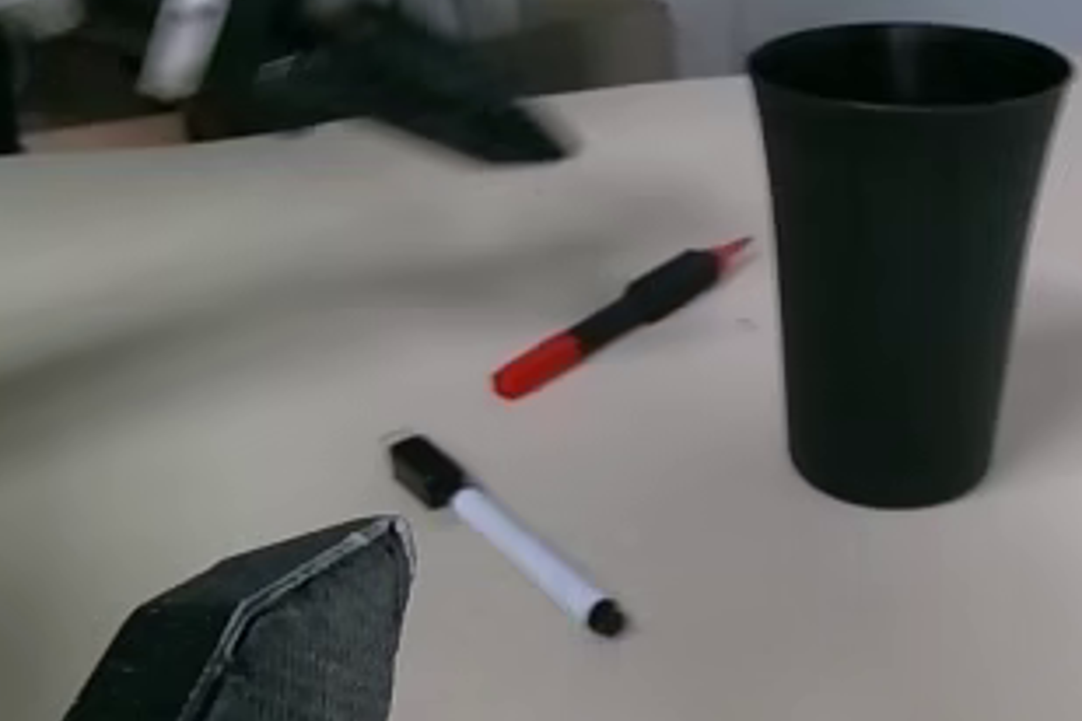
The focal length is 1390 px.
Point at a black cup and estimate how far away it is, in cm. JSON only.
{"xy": [870, 285], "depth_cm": 35.1}
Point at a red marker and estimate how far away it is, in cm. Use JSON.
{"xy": [688, 274], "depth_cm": 49.9}
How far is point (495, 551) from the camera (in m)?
0.373
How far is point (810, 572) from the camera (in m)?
0.361
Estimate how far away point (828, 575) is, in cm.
36.0
